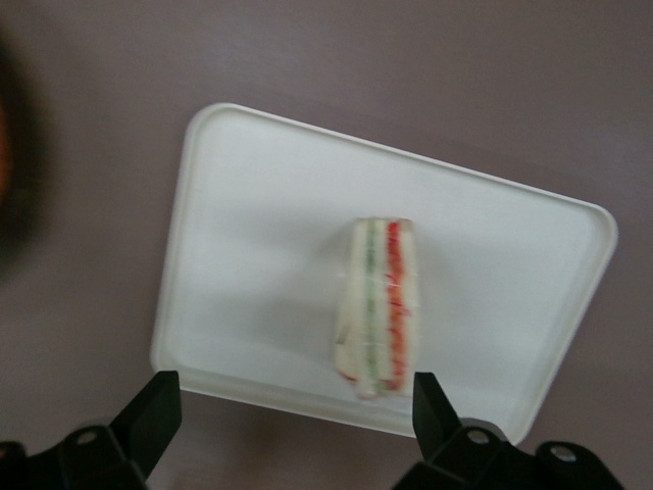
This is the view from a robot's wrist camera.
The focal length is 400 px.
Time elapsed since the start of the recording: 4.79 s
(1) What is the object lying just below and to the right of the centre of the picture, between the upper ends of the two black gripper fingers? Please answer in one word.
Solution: Sandwich
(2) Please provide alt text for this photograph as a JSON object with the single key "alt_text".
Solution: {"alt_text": "A layered sandwich on a white rectangular tray, viewed from above, with two black gripper fingers at the bottom edge."}
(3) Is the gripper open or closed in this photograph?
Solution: The gripper is open.
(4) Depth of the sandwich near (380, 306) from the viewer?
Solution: ~302 millimeters
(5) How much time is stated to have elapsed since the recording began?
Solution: 4.79 seconds
